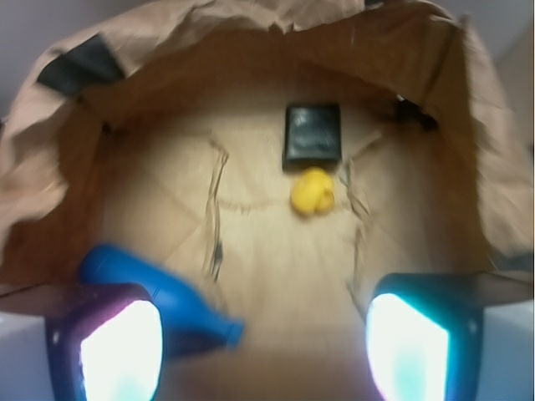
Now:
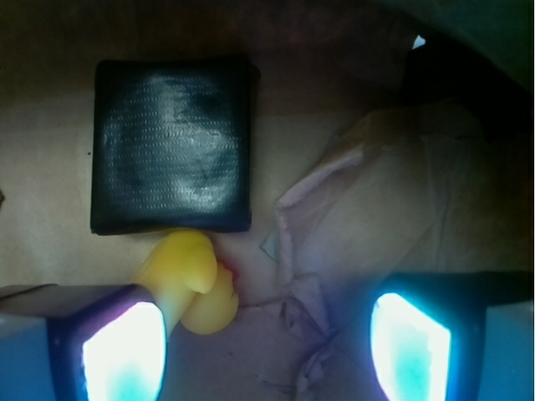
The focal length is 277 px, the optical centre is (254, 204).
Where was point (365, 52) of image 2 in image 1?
[380, 101]
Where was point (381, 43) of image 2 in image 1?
[386, 97]
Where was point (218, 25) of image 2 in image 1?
[323, 92]
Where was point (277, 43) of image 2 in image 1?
[345, 98]
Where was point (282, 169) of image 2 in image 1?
[348, 147]
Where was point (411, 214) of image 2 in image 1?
[404, 165]
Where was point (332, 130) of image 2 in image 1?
[368, 132]
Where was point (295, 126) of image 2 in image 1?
[352, 131]
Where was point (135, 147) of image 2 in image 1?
[300, 134]
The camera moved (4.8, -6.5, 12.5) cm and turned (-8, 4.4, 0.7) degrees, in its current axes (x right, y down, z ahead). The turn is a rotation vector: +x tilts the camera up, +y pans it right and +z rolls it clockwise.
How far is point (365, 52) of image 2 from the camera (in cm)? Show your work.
Same point in image 1: (380, 101)
Lens distortion: too large to triangulate
Estimated depth ≈ 8.4 cm
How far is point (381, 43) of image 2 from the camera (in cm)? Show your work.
Same point in image 1: (386, 97)
Lens distortion: too large to triangulate
Estimated depth ≈ 8.1 cm
